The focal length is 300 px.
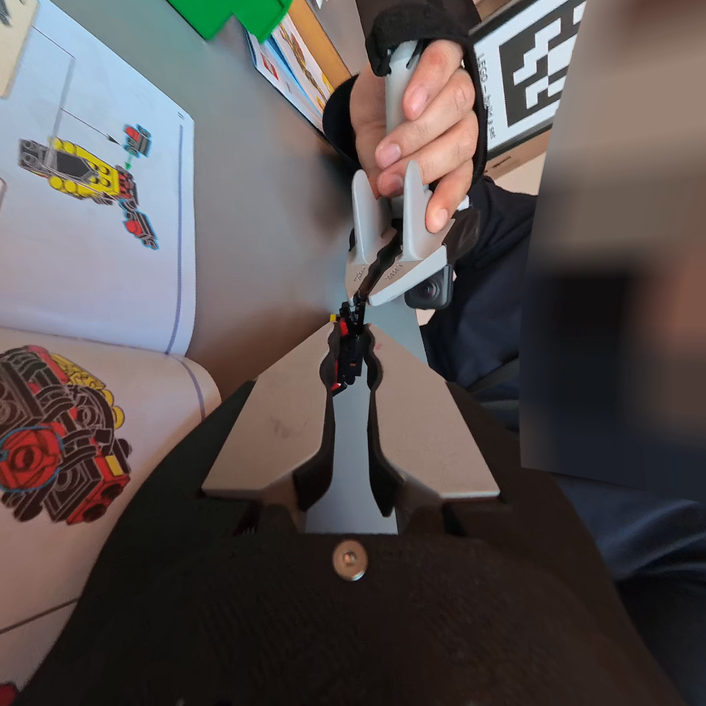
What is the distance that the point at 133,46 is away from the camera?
13.9cm

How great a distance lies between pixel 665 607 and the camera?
25.3cm

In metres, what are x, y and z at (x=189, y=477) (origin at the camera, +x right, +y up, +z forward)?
(-0.037, -0.028, 0.067)

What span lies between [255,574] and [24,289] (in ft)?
0.313

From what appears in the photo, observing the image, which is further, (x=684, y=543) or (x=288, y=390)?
(x=684, y=543)

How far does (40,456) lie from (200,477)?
0.102 feet

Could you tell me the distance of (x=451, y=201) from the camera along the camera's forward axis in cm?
17.7

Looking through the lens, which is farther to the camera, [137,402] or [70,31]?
[70,31]

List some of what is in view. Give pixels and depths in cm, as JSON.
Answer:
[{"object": "black-and-white marker board", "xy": [535, 68], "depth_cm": 55.6}, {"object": "lego box", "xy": [298, 68], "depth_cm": 28.8}, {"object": "open instruction booklet", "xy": [95, 229], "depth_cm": 9.9}, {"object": "green bin", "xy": [225, 13], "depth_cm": 17.2}, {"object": "grey table", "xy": [248, 191], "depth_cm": 17.7}]

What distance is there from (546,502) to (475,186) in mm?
437

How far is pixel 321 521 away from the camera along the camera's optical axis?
0.145 metres

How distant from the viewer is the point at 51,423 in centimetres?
6.4

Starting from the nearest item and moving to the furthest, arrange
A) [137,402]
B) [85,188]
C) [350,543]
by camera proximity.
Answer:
[350,543] → [137,402] → [85,188]

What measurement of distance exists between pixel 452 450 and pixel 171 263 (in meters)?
0.122

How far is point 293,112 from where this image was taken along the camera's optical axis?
0.262 meters

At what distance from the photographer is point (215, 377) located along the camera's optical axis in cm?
12.2

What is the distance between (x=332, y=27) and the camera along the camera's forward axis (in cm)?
39.2

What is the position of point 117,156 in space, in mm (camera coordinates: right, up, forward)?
(-91, 76, 115)
